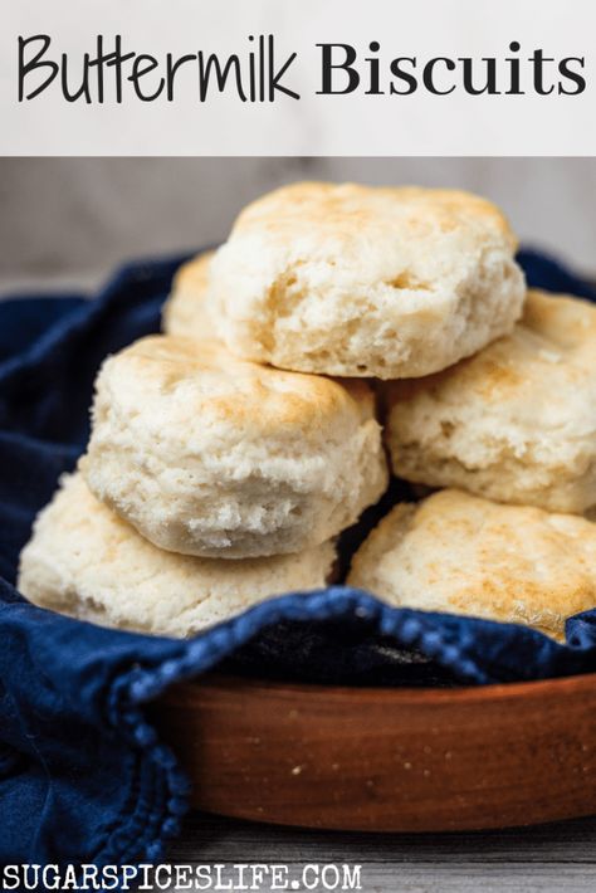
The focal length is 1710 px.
### The length of the buttermilk biscuit at x=146, y=572 is what? (Unit: meters) A rough figure will do.
0.06 m.

